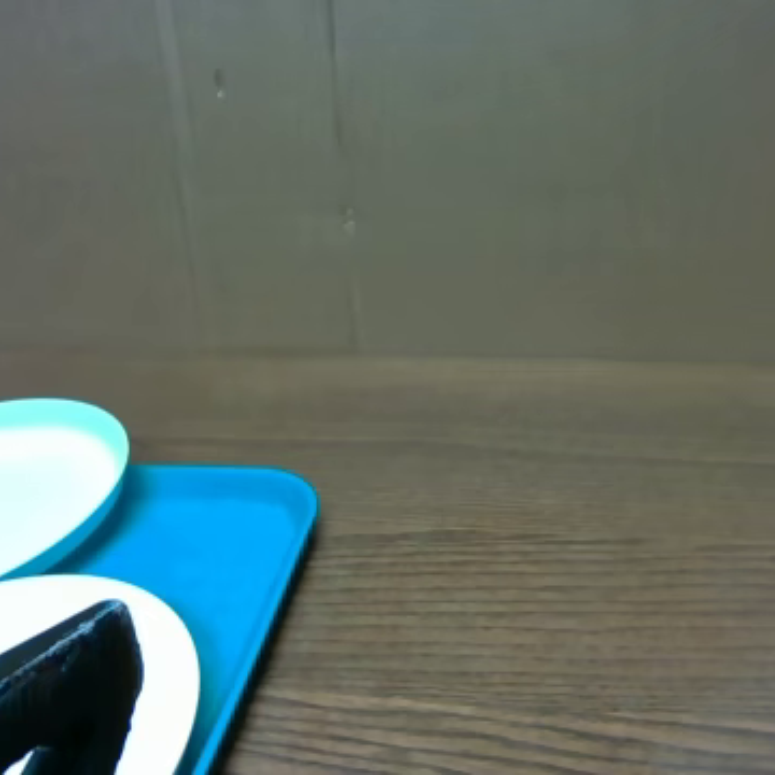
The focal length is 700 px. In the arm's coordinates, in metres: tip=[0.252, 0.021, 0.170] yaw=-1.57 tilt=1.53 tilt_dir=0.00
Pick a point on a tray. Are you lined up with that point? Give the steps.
Tray: pixel (252, 537)
Where the gripper would land if lowered straight down: below the image
Offset right in the image ≈ -0.132 m
Offset up in the image ≈ 0.251 m
Image right, in the arm's axes = (cos(yaw), sin(yaw)) = (cos(-1.57), sin(-1.57)) = (0.001, -1.000)
Image up, in the arm's axes = (-sin(yaw), cos(yaw)) = (1.000, 0.001)
Move = offset right × image right + offset up × image up = -0.132 × (0.001, -1.000) + 0.251 × (1.000, 0.001) = (0.251, 0.132) m
Goal = tip + move = (0.252, 0.021) + (0.251, 0.132) = (0.503, 0.153) m
Distance to move = √(0.251² + 0.132²) = 0.284 m
Lined up (within 0.02 m)? 0.284 ≥ 0.02, so no
